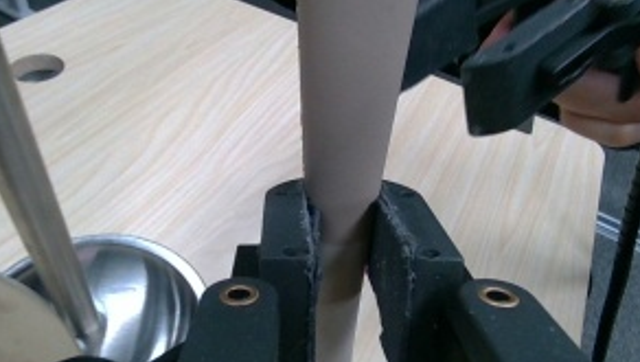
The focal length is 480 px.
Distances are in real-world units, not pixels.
How far do you reckon the point at (53, 143) is from the point at (487, 189)?
=> about 372 millimetres
which of the point at (53, 143) and the point at (31, 244) does the camera see from farther away
=> the point at (53, 143)
Which is the more distant of the point at (531, 20) and the point at (248, 47)?
=> the point at (248, 47)
If you measured from the camera, would the point at (487, 189) or the point at (7, 176) be closer?
=> the point at (7, 176)
What's the camera depth reading for the point at (599, 38)?
=> about 131 millimetres
What is the Euclidean distance between the point at (599, 38) and the point at (248, 47)?
=> about 443 millimetres
